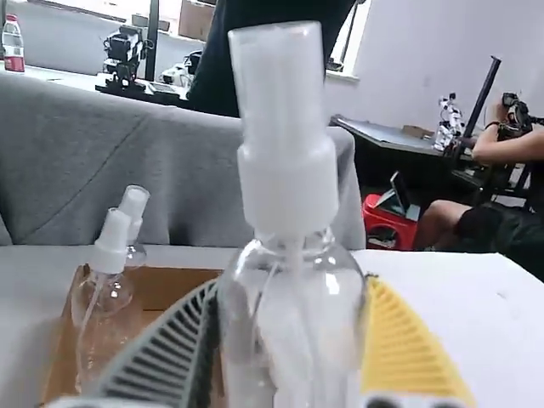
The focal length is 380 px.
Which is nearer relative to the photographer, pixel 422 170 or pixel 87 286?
pixel 87 286

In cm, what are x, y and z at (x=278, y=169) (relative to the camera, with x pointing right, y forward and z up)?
(0.1, 8.9, 0.8)

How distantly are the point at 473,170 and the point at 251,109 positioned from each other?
196.7 centimetres

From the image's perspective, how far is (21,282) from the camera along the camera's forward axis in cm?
40.6

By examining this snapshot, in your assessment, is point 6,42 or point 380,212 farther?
point 380,212

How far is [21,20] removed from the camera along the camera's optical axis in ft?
5.269

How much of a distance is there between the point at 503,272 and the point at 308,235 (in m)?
0.682

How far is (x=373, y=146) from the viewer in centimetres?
201.8

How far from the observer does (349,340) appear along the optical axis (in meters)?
0.102

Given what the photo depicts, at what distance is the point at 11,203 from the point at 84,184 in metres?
0.084

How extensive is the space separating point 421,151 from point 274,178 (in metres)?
1.928

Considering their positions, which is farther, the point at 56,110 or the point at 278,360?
the point at 56,110

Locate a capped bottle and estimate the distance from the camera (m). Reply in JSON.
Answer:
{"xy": [289, 280], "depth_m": 0.098}

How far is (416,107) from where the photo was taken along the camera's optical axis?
7.590 ft

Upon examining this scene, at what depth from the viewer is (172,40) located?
1783 mm

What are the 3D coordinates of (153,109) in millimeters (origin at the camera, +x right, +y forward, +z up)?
(-127, 409, 103)

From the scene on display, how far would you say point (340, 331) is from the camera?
0.101m

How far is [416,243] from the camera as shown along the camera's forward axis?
172.2 centimetres
